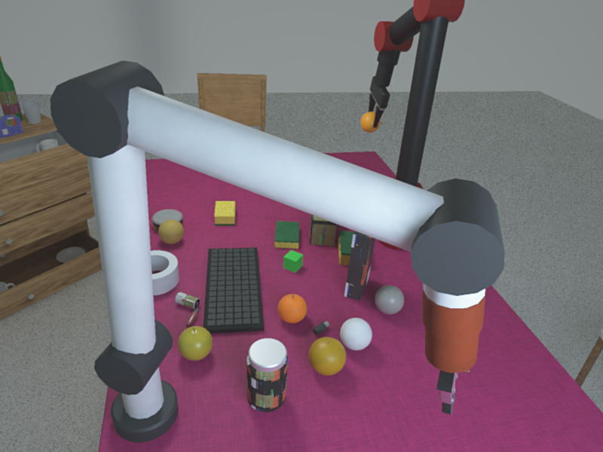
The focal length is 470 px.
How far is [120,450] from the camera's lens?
76.7 centimetres

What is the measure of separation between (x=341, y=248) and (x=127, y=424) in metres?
0.67

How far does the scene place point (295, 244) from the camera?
4.189ft

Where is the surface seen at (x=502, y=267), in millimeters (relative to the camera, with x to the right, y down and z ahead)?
(183, 38, 425)

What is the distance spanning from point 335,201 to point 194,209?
3.414ft

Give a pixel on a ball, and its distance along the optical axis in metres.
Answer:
(171,231), 1.228 metres

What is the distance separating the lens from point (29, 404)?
1.80 m

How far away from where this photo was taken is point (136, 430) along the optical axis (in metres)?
0.76

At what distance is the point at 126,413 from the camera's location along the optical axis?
0.79 m

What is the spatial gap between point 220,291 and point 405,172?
1.829 feet

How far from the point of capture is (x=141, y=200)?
1.878 feet

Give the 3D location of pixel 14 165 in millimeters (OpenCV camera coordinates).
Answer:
(-1209, -256, 1962)

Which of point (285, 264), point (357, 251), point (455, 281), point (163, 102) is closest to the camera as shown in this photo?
point (455, 281)

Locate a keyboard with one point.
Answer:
(233, 291)

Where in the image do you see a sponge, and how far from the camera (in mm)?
(286, 234), 1297 mm

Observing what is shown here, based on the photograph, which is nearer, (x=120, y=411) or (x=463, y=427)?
(x=120, y=411)

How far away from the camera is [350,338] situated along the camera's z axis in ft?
3.11

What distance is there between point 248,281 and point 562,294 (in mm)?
2158

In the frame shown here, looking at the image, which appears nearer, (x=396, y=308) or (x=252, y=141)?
(x=252, y=141)

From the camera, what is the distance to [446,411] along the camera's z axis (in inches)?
23.74
